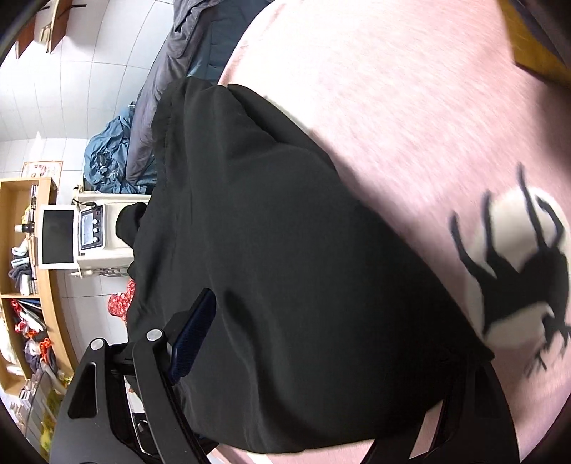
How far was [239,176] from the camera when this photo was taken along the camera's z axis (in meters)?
0.130

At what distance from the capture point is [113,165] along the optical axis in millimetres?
1212

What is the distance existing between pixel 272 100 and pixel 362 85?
0.286ft

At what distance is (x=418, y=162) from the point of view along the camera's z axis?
0.329 ft

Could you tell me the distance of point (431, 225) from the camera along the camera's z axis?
0.098 metres

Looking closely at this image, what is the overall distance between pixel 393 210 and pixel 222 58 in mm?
778

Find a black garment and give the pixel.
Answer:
(285,268)

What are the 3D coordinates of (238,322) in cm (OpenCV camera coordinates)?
(-2.8, 5.4, 12.2)

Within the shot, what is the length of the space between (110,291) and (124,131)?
1240mm

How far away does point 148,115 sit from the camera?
785mm

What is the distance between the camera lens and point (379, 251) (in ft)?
0.295

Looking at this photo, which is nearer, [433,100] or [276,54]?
[433,100]

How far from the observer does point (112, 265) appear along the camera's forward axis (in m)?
0.969

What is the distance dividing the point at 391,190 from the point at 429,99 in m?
0.062

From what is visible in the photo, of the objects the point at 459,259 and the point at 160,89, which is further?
the point at 160,89

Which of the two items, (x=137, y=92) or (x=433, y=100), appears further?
(x=137, y=92)

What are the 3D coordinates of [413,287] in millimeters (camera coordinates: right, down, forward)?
(56, 24, 82)

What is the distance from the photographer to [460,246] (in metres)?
0.086

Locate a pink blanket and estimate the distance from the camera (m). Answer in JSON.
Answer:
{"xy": [375, 106], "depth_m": 0.113}
